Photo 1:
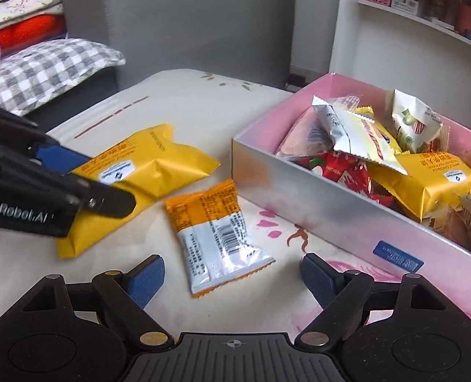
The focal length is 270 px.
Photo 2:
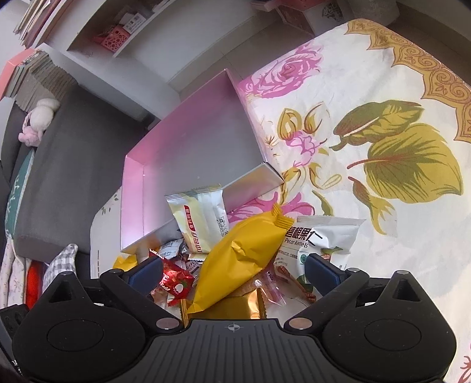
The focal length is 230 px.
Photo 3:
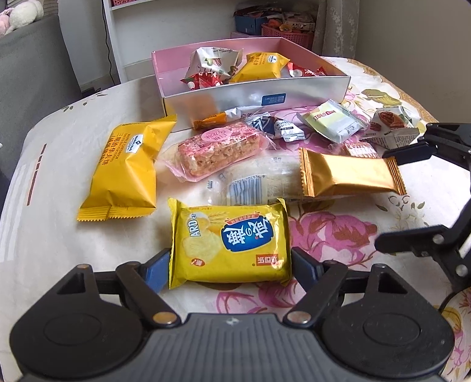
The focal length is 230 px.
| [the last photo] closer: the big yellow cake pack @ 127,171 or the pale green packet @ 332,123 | The big yellow cake pack. |
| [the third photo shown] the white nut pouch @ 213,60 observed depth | 283 mm. |
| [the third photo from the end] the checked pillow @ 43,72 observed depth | 288 mm. |
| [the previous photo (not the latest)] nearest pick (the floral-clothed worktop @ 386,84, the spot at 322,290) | The spot at 322,290. |
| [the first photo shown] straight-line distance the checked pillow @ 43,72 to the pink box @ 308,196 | 378 mm. |
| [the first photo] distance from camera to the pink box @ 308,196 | 159 mm. |
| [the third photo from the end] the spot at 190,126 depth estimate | 268 mm. |
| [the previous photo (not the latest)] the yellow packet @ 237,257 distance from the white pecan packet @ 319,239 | 70 mm. |
